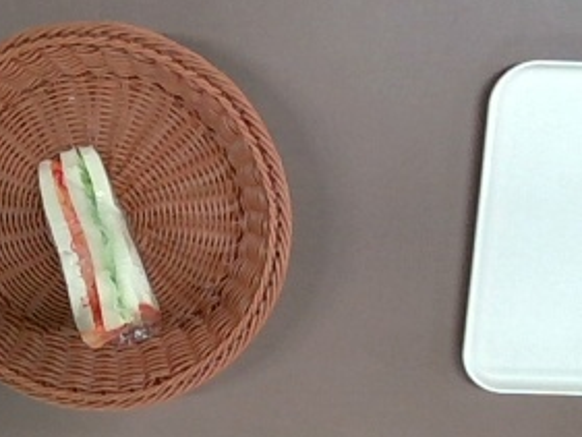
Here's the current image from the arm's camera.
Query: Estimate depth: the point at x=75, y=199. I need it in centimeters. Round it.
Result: Approximately 57 centimeters.
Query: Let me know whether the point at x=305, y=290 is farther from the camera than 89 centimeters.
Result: No
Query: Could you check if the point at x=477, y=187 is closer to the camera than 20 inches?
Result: No
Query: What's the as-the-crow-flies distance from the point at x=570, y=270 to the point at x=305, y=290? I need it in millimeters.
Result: Roughly 208 millimeters.
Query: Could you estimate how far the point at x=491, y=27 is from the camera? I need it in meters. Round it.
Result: Maybe 0.61 meters.
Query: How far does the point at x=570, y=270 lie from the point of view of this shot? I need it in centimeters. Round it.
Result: Around 66 centimeters.
